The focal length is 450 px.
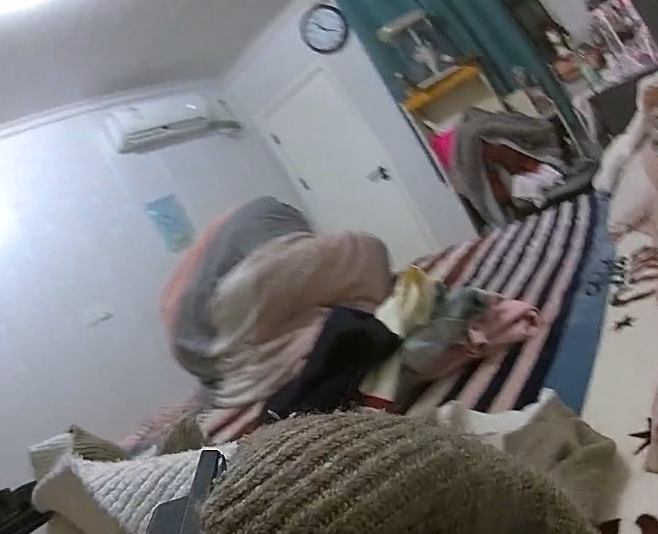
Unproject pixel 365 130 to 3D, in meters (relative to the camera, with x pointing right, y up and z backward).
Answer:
(0.309, 1.088, -3.498)

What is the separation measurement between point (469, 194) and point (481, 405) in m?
1.86

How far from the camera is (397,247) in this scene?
3710 millimetres

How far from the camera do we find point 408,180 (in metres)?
3.45

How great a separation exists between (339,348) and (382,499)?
0.57 m

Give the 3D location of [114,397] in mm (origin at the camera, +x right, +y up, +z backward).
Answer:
(-1219, -724, -2299)

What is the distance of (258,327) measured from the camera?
1.05 m

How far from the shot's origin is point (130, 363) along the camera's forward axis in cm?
245.0

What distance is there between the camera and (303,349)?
0.96 metres

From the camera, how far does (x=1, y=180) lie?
227.0 centimetres

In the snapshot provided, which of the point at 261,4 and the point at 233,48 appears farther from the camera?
the point at 233,48

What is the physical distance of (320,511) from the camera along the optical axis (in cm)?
6.9

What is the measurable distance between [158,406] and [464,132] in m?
2.27

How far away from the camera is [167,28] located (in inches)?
108.92

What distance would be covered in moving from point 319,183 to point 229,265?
2.89m

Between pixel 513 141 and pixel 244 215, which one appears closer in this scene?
pixel 244 215

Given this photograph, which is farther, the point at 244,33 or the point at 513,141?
the point at 244,33

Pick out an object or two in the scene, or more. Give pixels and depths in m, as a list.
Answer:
- brown-and-cream knit (382, 499): 0.071 m
